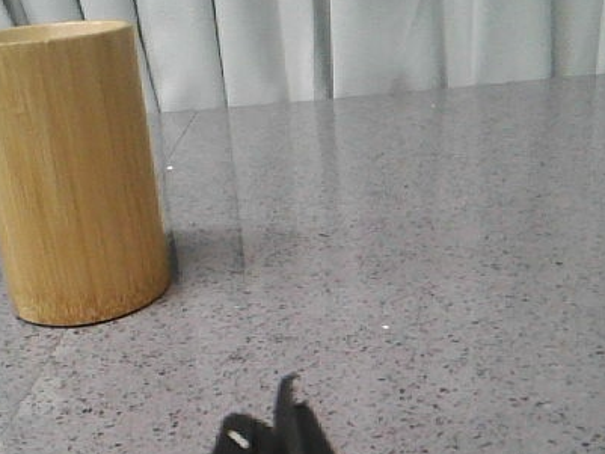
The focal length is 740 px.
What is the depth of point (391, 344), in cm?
31.3
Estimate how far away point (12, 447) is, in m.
0.27
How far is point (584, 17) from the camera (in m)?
0.71
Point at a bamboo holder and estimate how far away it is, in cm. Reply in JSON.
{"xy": [52, 94], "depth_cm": 31.1}
